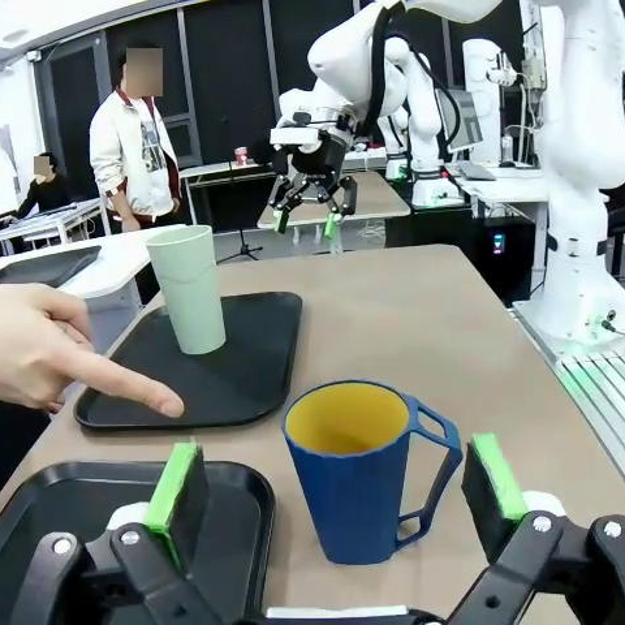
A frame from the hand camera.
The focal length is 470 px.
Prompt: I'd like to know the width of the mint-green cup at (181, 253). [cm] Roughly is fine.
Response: 7 cm

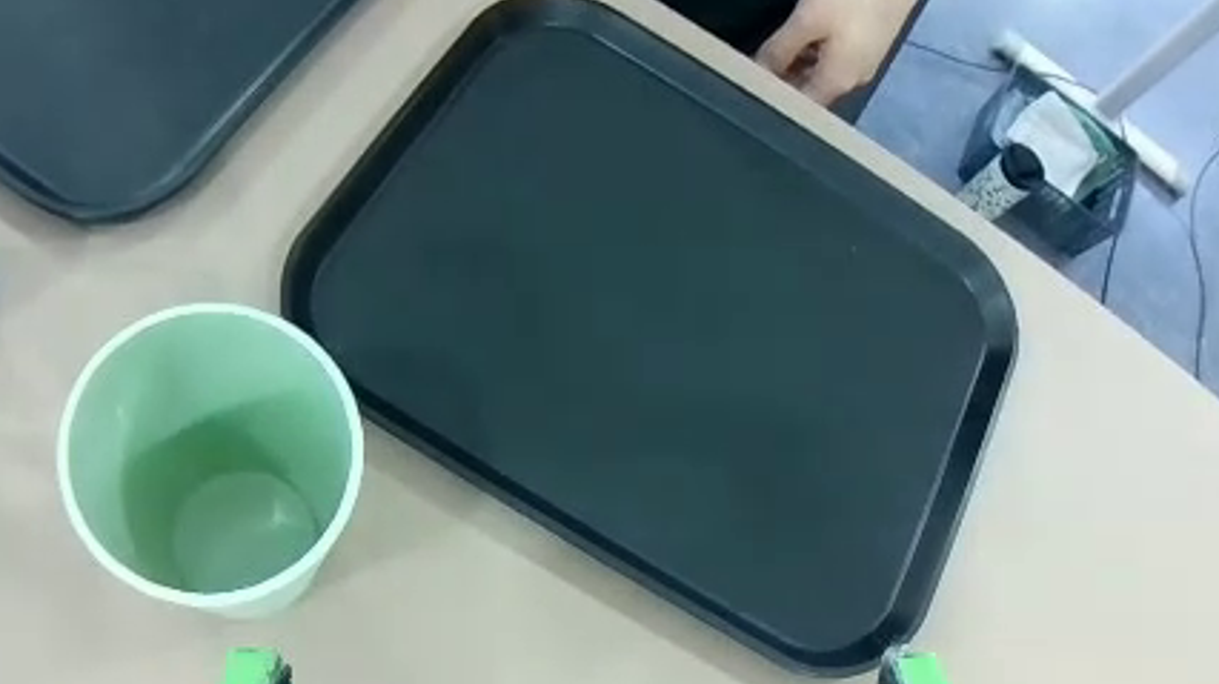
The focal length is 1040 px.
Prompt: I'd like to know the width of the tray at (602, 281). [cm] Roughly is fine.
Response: 35 cm

